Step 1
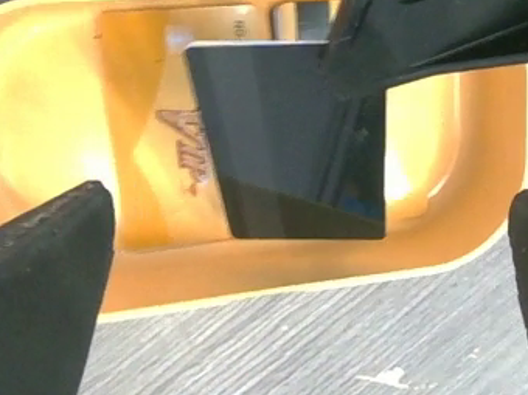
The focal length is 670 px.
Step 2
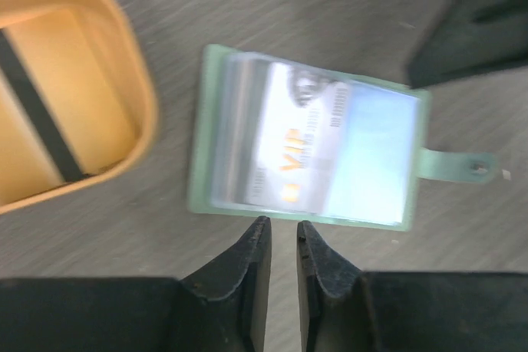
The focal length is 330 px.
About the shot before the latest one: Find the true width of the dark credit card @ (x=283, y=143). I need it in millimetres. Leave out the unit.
52
